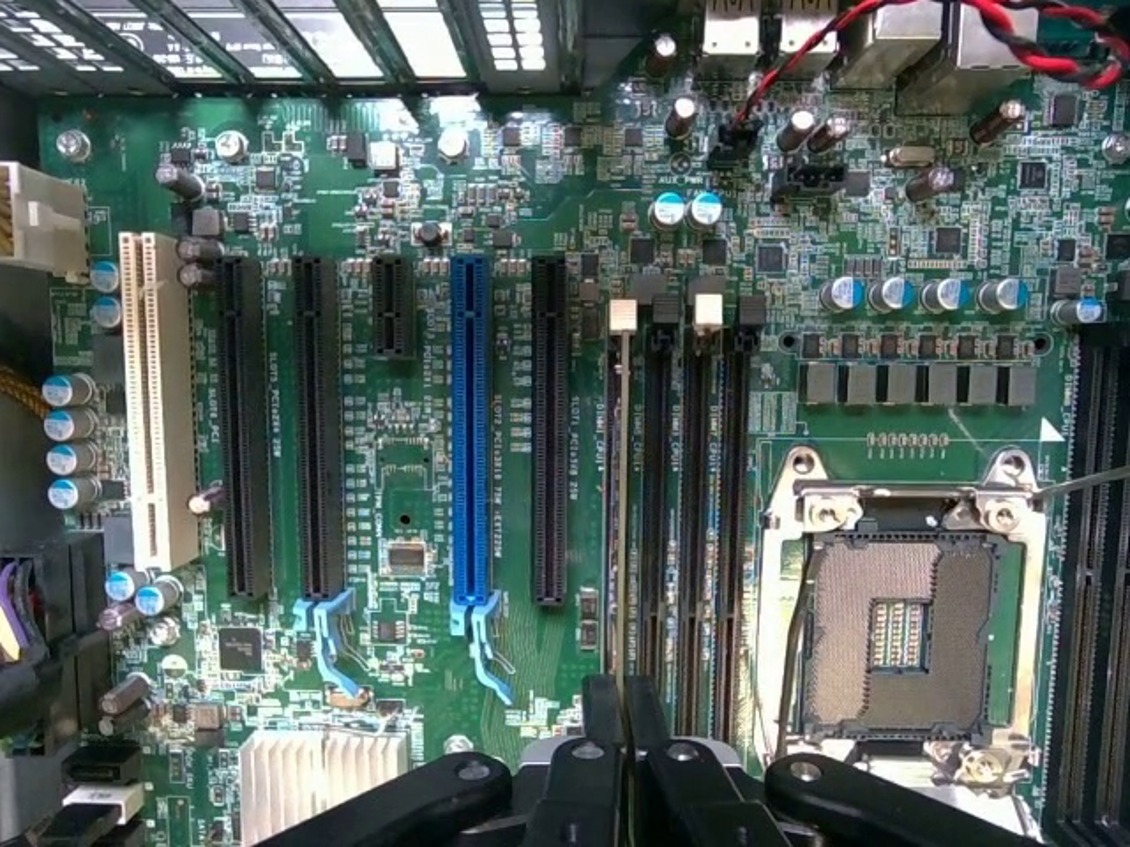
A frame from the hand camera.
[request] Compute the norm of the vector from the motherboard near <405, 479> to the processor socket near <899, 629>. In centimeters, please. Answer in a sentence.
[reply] As the crow flies, the motherboard near <405, 479> to the processor socket near <899, 629> is 14.2 centimeters.
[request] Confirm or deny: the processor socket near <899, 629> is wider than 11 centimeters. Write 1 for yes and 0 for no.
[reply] 0
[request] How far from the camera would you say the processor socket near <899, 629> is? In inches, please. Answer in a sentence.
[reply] The depth of the processor socket near <899, 629> is 7.5 inches.
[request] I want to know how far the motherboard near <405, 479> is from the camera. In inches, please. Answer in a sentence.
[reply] Relative to the camera, the motherboard near <405, 479> sits at a depth of 7.5 inches.
